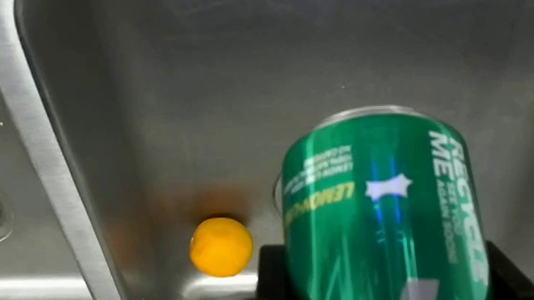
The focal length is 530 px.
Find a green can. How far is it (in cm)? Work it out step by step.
Location: (382, 225)
Edge pixels: (287, 261), (484, 240)
Size in the image = sqrt((484 - 287)^2 + (261 - 240)^2) = 198 px
True size ≈ 5.2 cm
Distance = focal length * true size / size in the image = 530 * 5.2 / 198 = 13.9 cm
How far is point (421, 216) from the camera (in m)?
0.132
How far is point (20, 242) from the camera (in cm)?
56.9
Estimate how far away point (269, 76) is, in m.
0.430
